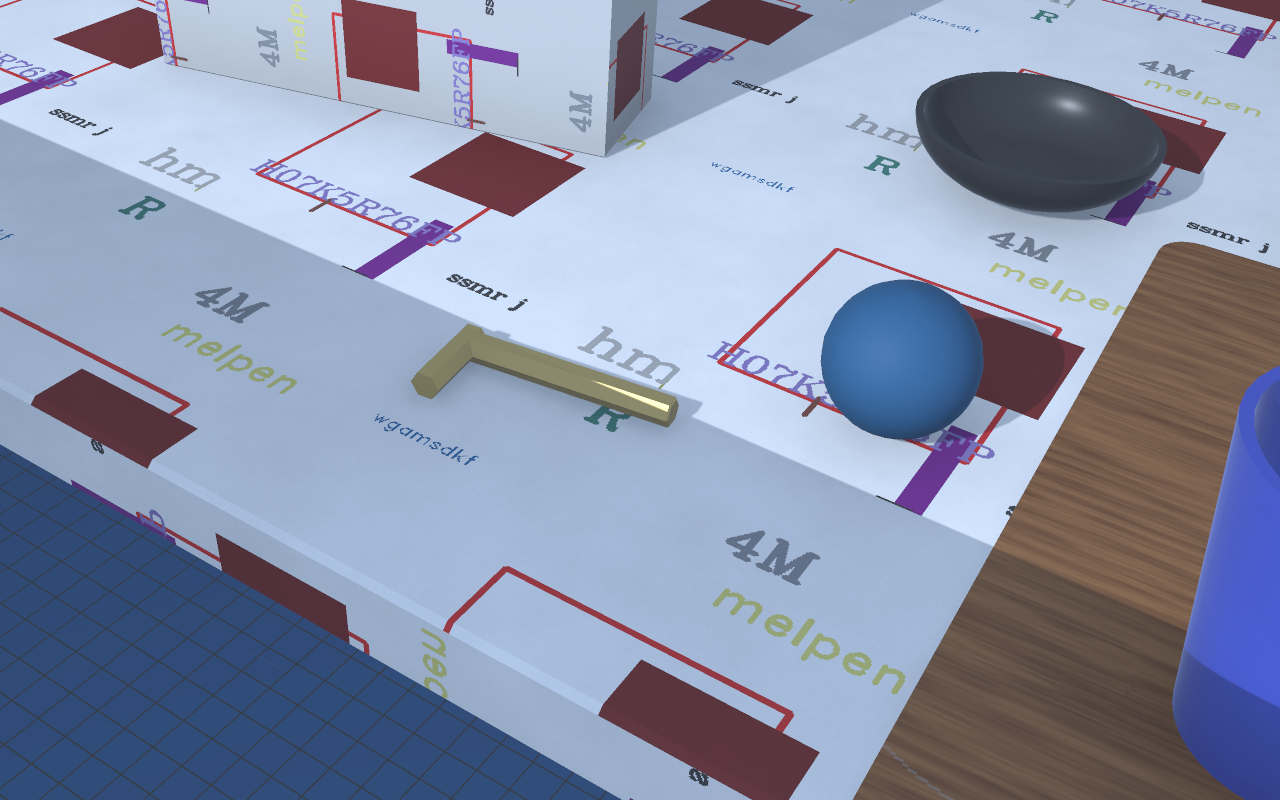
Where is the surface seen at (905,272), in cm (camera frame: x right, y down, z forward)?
(9.2, -4.4, 47.2)

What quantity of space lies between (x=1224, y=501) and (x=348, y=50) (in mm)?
379

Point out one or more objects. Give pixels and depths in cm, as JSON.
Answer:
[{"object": "hex key", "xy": [543, 375], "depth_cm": 40.4}, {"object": "bowl", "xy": [1038, 140], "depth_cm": 54.8}]

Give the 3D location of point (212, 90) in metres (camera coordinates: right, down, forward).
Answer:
(-0.173, -0.125, 0.551)

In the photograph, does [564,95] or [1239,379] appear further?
[564,95]

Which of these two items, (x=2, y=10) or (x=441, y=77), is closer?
(x=441, y=77)

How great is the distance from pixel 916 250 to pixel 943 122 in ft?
0.270

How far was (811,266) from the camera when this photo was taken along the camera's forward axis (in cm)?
47.1

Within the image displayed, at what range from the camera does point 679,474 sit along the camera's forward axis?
38.0cm

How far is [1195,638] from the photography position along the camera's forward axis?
0.303m

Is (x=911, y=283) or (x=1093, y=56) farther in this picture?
(x=1093, y=56)

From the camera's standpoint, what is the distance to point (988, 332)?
0.445m

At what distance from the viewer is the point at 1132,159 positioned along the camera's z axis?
52.2 cm

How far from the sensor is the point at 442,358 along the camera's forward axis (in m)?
0.403

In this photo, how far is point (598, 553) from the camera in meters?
0.353

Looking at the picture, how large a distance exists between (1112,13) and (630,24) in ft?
0.961

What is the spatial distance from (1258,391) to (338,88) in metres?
0.382

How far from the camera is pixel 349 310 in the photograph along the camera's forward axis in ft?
1.423
